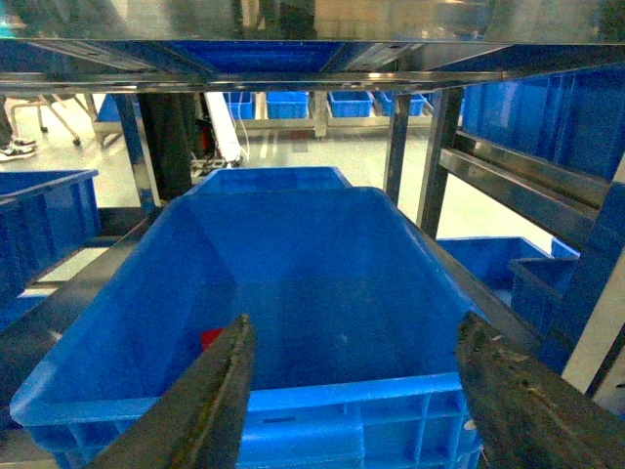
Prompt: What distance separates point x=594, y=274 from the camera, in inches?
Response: 13.5 in from the camera.

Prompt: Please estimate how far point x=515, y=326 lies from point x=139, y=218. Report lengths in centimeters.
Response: Estimated: 93.6 cm.

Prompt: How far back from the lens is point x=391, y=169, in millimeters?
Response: About 1031 mm.

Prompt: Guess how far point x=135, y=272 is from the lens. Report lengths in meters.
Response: That's 0.400 m.

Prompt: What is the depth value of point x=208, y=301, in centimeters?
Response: Roughly 62.2 cm.

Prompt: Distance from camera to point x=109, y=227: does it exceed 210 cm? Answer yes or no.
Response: No

